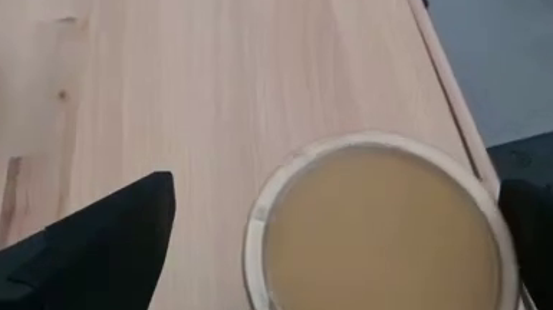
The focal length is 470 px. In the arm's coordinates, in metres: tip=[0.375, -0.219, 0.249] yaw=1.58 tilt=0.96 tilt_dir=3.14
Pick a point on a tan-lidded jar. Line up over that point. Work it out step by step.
Tan-lidded jar: pixel (379, 250)
Spot straight below the gripper: (340, 195)
Error right in the image ≈ 0.008 m
Error up in the image ≈ -0.013 m
Image right, in the arm's axes = (cos(yaw), sin(yaw)) = (cos(1.58), sin(1.58)) = (-0.009, 1.000)
Image up, in the arm's axes = (-sin(yaw), cos(yaw)) = (-1.000, -0.009)
Move = error right × image right + error up × image up = 0.008 × (-0.009, 1.000) + (-0.013) × (-1.000, -0.009) = (0.013, 0.008) m
Goal = tip + move = (0.375, -0.219) + (0.013, 0.008) = (0.388, -0.211) m
Distance to move = √(0.013² + 0.008²) = 0.015 m
Lined up before moving (within 0.02 m)? 0.015 < 0.02, so yes
